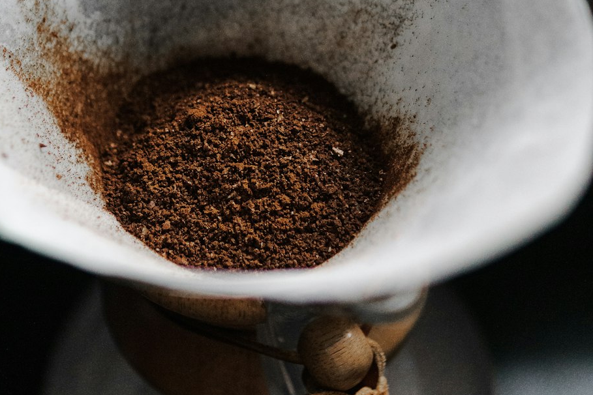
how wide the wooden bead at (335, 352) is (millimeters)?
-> 20 millimeters
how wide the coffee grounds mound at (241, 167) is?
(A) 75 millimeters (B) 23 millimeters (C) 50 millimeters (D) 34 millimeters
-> (A)
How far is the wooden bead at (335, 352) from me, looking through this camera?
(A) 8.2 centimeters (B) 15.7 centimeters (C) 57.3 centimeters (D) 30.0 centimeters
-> (D)
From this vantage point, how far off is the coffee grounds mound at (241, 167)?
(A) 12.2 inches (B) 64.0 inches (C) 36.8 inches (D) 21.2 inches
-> (A)
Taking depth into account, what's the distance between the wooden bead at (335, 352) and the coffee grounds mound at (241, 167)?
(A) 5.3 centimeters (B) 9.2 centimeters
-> (A)
